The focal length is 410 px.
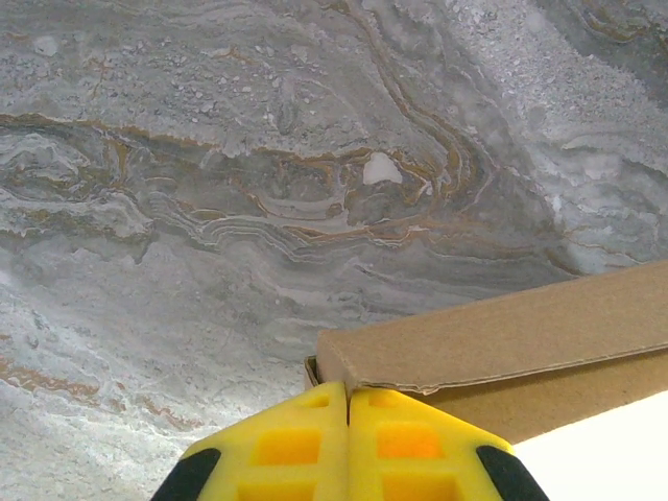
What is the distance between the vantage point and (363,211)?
0.22m

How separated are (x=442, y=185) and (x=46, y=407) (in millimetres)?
233

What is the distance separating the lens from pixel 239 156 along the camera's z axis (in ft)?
0.70

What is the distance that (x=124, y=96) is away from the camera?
20.6 centimetres

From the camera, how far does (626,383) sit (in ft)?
0.33

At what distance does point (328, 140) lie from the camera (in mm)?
219

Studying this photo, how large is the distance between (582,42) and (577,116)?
0.04 metres

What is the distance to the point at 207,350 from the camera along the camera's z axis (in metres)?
0.21

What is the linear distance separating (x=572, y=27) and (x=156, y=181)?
25.1 centimetres

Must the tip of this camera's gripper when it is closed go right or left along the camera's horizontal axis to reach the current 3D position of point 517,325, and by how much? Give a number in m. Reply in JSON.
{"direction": "right", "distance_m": 0.044}

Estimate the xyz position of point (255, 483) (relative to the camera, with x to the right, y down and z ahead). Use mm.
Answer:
(-12, 33, 58)

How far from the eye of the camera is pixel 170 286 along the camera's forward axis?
20.8 centimetres

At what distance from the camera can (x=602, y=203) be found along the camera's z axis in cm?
23.9

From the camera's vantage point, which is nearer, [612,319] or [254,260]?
[612,319]

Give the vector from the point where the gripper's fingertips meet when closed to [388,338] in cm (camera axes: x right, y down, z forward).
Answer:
(1.1, -1.4, 0.6)

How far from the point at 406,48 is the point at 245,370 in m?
0.19

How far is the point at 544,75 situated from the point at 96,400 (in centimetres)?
30.0

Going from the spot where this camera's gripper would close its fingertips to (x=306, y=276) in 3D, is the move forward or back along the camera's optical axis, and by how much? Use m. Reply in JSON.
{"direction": "forward", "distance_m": 0.124}

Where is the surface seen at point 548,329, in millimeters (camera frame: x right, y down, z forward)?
(52, 19, 101)

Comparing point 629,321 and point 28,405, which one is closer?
point 629,321

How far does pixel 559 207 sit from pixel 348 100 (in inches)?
5.34

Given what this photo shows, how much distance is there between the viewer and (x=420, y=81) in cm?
22.6

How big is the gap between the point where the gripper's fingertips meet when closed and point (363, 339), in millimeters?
16

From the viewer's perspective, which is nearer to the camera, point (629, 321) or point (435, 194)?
point (629, 321)

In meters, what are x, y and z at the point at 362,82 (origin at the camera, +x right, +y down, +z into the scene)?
(0.013, -0.091, 0.222)
